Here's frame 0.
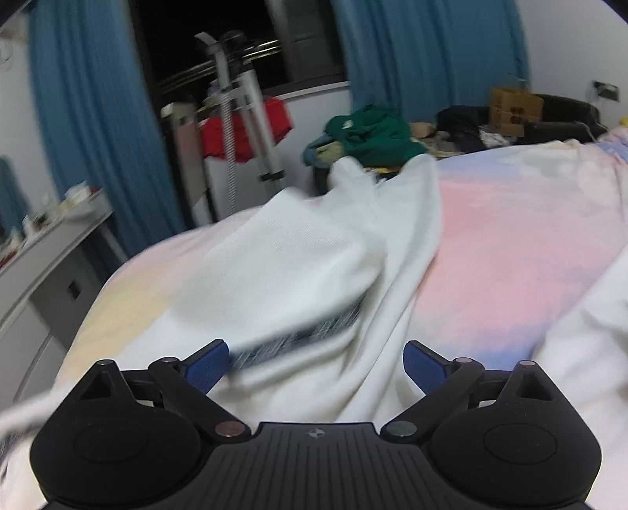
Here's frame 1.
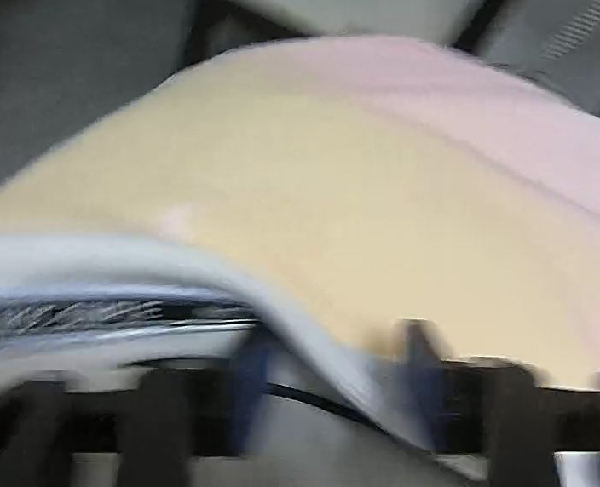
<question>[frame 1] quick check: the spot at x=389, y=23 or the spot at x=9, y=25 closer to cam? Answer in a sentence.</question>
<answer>When the spot at x=389, y=23 and the spot at x=9, y=25 are compared by distance to the camera, the closer is the spot at x=389, y=23.</answer>
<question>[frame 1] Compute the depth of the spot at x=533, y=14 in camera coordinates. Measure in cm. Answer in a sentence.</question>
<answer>The spot at x=533, y=14 lies at roughly 132.2 centimeters from the camera.</answer>
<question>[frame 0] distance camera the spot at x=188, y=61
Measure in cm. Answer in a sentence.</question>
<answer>The spot at x=188, y=61 appears at a camera distance of 140.3 centimeters.</answer>
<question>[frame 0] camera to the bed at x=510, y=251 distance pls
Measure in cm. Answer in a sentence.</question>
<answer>The bed at x=510, y=251 appears at a camera distance of 29.4 centimeters.</answer>
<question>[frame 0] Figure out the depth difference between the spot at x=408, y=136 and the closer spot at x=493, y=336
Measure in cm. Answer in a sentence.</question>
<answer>Relative to the camera, the spot at x=408, y=136 is deeper than the spot at x=493, y=336 by 99.0 centimeters.</answer>
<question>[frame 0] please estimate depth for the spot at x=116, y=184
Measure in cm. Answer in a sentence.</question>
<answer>The spot at x=116, y=184 lies at roughly 134.5 centimeters from the camera.</answer>
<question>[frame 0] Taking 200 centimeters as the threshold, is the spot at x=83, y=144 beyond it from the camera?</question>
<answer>no</answer>
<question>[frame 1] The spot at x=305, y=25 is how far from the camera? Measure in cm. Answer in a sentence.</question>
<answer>The image puts the spot at x=305, y=25 at a depth of 82.2 centimeters.</answer>
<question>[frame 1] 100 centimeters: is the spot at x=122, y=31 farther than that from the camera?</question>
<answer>yes</answer>
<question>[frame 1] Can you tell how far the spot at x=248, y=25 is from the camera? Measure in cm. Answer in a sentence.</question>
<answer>The spot at x=248, y=25 sits 86.3 centimeters from the camera.</answer>
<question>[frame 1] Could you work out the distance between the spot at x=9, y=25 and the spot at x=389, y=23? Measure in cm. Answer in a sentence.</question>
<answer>The real-world distance between the spot at x=9, y=25 and the spot at x=389, y=23 is approximately 99.0 centimeters.</answer>
